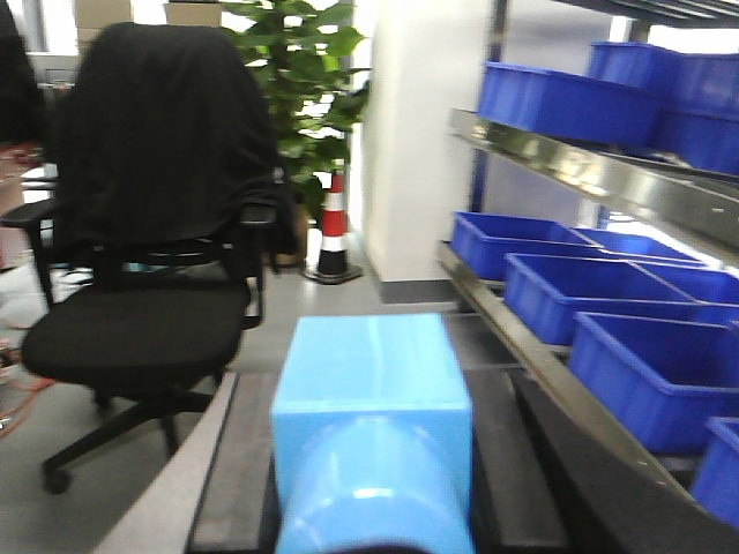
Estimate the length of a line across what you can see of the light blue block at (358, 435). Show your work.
True size ≈ 3.0 cm
Endpoints: (273, 438), (473, 433)
Apparent size = √((473 − 273)² + (438 − 433)²) = 200 px
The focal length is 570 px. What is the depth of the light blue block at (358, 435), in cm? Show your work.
Distance from the camera = focal length × true size / apparent size = 570 × 3.0 / 200 = 8.6 cm
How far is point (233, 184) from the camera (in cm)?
156.2
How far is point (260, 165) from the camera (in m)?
1.56
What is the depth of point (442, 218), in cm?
237.3
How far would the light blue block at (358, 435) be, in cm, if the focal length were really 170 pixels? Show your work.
Distance from the camera = focal length × true size / apparent size = 170 × 3.0 / 200 = 2.5 cm
